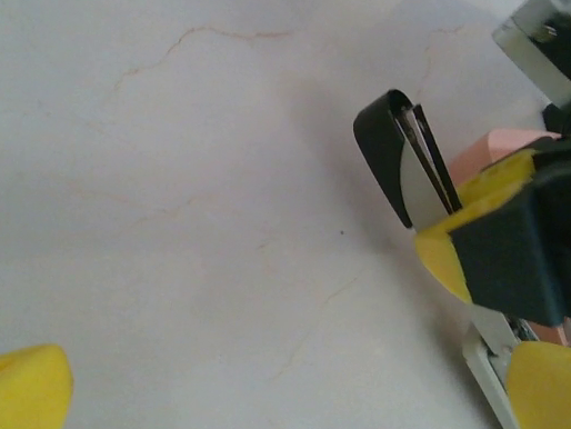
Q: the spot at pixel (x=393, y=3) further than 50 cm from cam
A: No
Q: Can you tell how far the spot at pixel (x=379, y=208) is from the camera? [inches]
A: 10.7 in
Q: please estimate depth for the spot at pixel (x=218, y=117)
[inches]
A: 9.1 in
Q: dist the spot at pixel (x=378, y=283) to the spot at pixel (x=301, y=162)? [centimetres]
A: 8.2 cm
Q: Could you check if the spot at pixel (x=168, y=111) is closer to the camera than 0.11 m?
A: No
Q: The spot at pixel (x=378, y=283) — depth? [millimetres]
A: 251 mm
